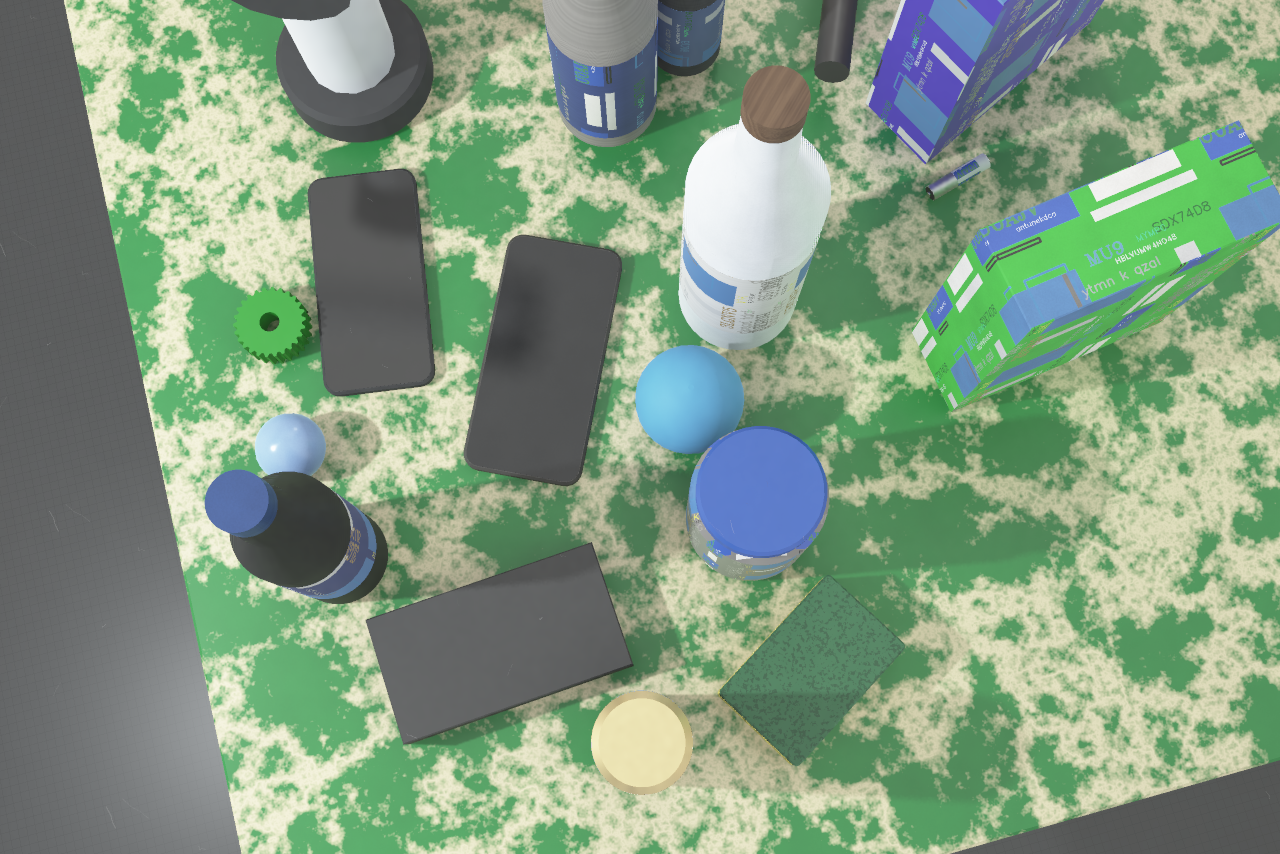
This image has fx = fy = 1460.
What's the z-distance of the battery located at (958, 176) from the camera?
94.3 cm
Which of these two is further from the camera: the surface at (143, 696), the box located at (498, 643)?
the surface at (143, 696)
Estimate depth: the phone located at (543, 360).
92.3 cm
